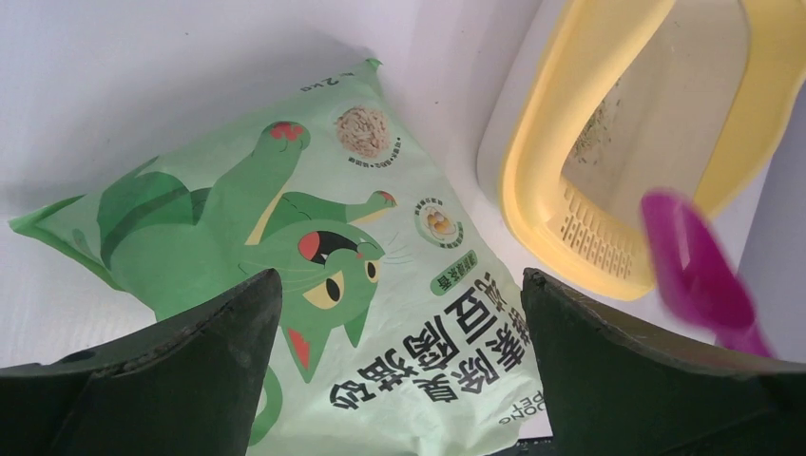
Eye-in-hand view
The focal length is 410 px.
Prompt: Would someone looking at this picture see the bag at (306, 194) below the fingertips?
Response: No.

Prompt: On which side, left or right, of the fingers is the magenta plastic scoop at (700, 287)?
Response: Right.

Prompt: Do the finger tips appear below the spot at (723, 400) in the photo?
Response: No.

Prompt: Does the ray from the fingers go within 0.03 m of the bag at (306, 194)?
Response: No.

